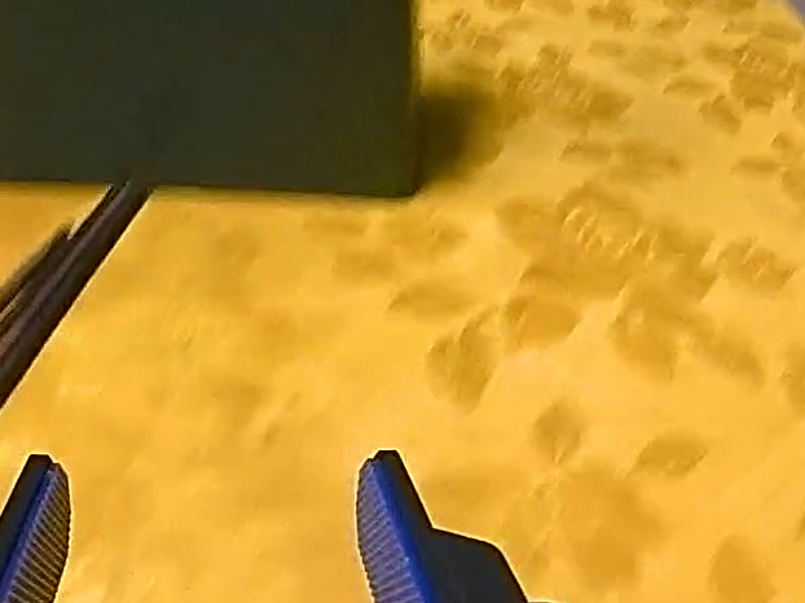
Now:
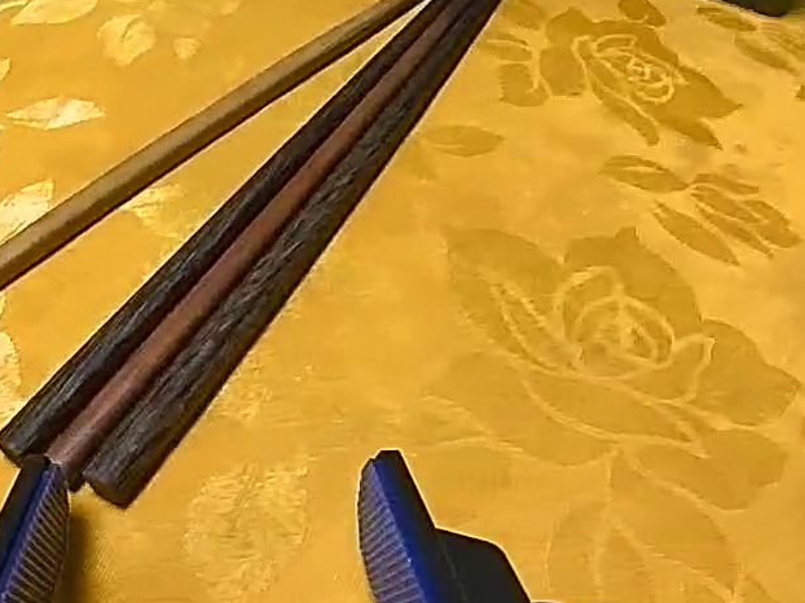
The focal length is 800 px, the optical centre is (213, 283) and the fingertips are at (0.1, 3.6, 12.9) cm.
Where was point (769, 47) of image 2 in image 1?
[378, 249]
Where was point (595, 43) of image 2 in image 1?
[169, 309]
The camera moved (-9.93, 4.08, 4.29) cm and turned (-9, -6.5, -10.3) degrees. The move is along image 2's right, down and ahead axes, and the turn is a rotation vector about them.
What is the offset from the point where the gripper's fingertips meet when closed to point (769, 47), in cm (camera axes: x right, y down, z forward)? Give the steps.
Same point in image 1: (378, 249)
Lens distortion: too large to triangulate
Depth ≈ 21.6 cm
Right of the camera ≈ 19.1 cm
Down from the camera ≈ -8.1 cm
Offset = (right, down, depth) − fingertips = (19.1, -8.1, 21.6) − (0.1, 3.6, 12.9) = (19.0, -11.7, 8.7) cm
Between the fingers? no
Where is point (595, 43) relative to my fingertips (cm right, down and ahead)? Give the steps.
Same point in image 1: (169, 309)
Lens distortion: too large to triangulate
Depth ≈ 21.7 cm
Right of the camera ≈ 11.7 cm
Down from the camera ≈ -7.4 cm
Offset = (right, down, depth) − fingertips = (11.7, -7.4, 21.7) − (0.1, 3.6, 12.9) = (11.6, -11.0, 8.8) cm
Between the fingers? no
